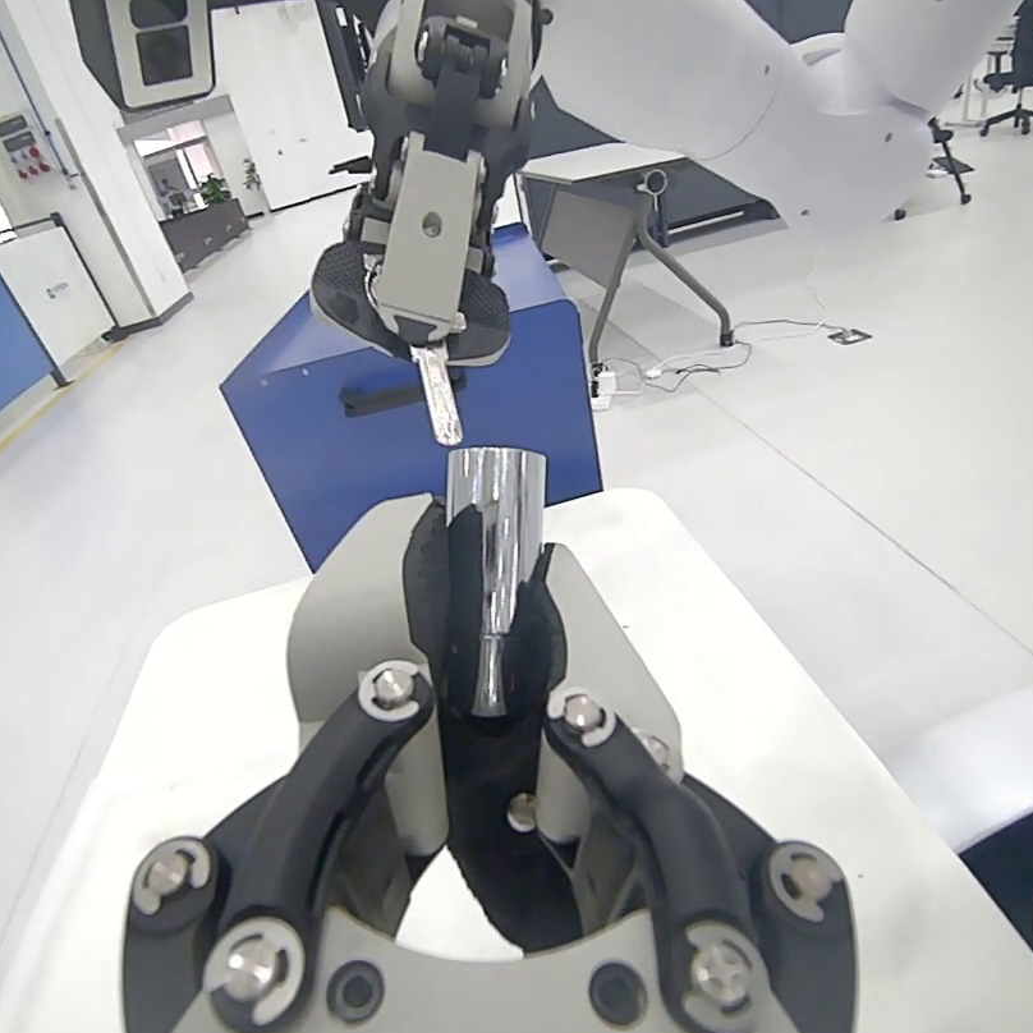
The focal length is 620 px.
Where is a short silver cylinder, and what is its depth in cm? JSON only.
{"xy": [494, 487], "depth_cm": 12.2}
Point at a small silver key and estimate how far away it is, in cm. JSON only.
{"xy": [436, 361], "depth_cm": 17.4}
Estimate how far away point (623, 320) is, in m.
3.102
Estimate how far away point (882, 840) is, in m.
0.349
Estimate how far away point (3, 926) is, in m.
1.108
